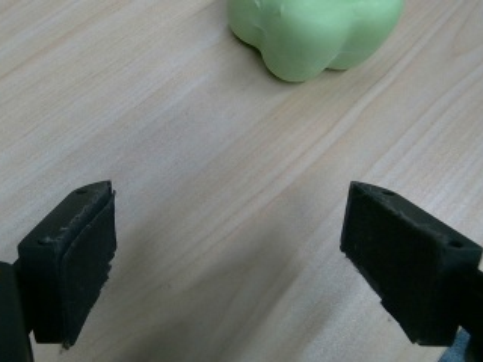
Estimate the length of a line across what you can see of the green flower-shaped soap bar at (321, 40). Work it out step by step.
Real size ≈ 5.5 cm
Edges: (242, 40), (384, 40)
Apparent size = 384 - 242 = 142 px
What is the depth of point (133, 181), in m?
0.125
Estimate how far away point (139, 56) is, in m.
0.142
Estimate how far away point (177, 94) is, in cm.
13.8
